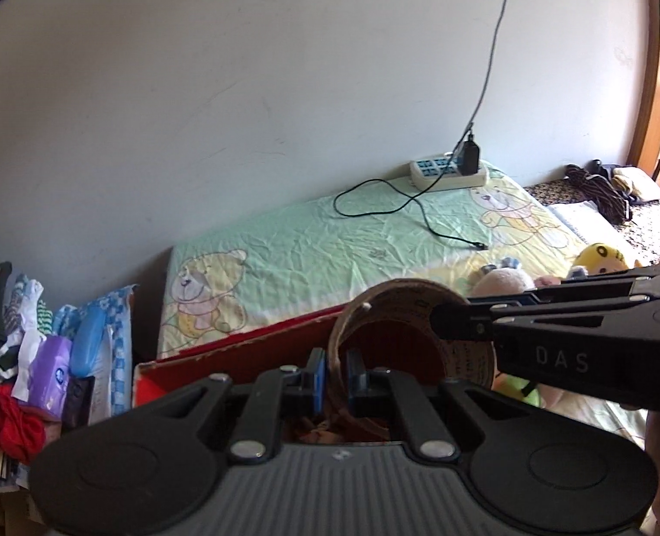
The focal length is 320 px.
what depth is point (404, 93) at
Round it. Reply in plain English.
In camera coordinates, point (404, 93) has a depth of 59 centimeters.
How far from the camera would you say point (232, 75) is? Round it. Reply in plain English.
The camera depth at point (232, 75) is 48 centimeters.
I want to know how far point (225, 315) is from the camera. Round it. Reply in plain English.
The camera sees point (225, 315) at a depth of 49 centimeters.
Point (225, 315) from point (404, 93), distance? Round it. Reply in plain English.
The straight-line distance between point (225, 315) and point (404, 93) is 55 centimeters.
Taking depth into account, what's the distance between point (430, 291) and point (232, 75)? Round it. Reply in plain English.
As the crow flies, point (430, 291) to point (232, 75) is 54 centimeters.
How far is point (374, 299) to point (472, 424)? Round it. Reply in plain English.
Between point (374, 299) and point (472, 424), the distance is 9 centimeters.
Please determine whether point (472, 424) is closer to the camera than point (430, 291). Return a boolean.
true
